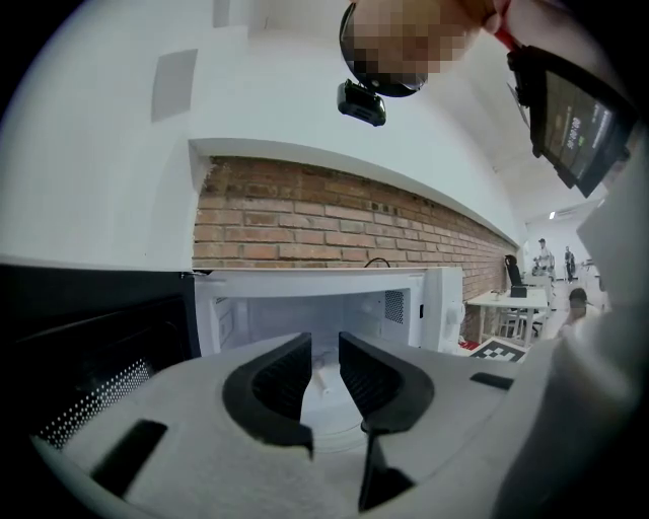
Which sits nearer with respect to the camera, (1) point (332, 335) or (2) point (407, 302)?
(2) point (407, 302)

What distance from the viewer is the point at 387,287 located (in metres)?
0.210

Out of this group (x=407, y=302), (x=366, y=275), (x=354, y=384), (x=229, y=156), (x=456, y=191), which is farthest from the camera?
(x=456, y=191)

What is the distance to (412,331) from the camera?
22.4 centimetres

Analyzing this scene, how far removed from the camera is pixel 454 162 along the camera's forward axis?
0.734 meters

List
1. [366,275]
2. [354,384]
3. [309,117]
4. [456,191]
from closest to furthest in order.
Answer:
[354,384]
[366,275]
[309,117]
[456,191]

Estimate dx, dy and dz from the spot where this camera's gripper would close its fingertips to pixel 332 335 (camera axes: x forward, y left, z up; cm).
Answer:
(35.6, -1.7, -19.5)

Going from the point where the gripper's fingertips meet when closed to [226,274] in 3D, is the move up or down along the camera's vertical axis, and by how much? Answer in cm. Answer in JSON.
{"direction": "up", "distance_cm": 3.7}

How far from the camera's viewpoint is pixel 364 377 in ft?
0.230

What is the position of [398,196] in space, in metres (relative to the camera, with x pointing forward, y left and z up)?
(0.740, -0.394, 0.336)

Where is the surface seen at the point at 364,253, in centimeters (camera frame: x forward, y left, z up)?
(63.2, -17.0, 2.0)

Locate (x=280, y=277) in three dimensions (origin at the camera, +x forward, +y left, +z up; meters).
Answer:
(0.164, 0.048, -0.020)

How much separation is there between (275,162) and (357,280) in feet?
1.960

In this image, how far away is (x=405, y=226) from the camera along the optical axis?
73.1 centimetres

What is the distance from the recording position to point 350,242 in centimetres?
61.6

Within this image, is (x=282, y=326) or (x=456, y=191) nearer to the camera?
(x=282, y=326)

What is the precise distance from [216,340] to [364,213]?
66.6cm

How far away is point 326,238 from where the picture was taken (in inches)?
22.99

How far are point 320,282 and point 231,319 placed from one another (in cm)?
27.7

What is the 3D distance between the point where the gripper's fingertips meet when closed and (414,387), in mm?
75

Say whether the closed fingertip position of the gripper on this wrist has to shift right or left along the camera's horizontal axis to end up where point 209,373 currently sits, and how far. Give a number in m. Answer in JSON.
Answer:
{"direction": "left", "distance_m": 0.060}

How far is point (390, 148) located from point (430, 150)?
0.339m

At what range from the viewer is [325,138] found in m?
0.445

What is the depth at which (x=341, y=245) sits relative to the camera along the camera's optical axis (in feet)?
1.974

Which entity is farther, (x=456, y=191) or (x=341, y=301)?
(x=456, y=191)

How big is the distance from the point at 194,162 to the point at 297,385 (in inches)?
26.30

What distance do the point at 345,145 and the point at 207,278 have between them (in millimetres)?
574
